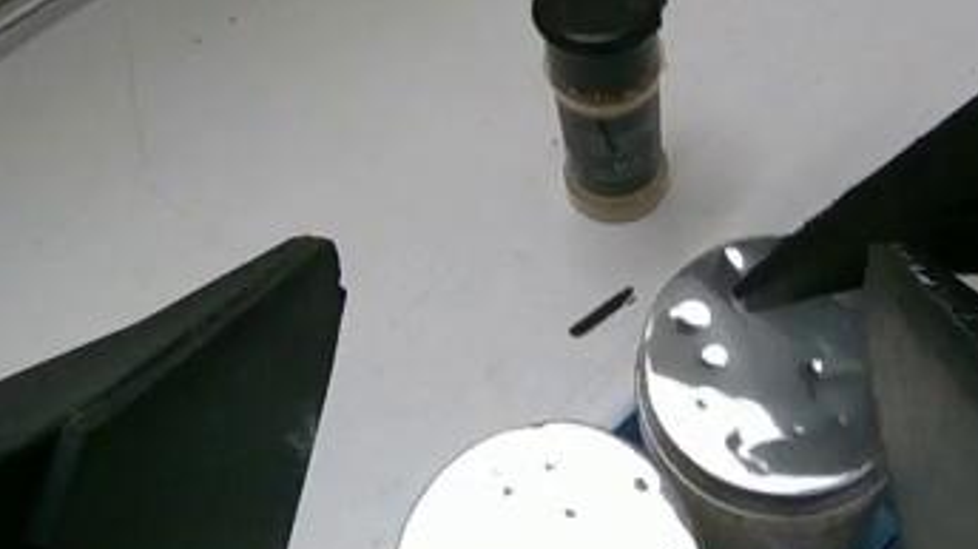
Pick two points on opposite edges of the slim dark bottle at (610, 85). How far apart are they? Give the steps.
True span ≈ 3.6 cm
Edge pixels: (551, 87), (662, 85)
Apparent span = √((662 - 551)² + (87 - 85)²) = 111 px
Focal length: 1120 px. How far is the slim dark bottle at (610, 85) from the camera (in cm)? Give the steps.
Depth = focal length · true span / apparent span = 1120 · 3.6 / 111 = 36.3 cm
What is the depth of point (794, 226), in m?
0.42
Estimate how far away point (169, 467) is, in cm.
9.8
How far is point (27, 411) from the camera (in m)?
0.09
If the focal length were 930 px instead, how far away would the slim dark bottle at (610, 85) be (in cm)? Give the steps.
Depth = focal length · true span / apparent span = 930 · 3.6 / 111 = 30.2 cm
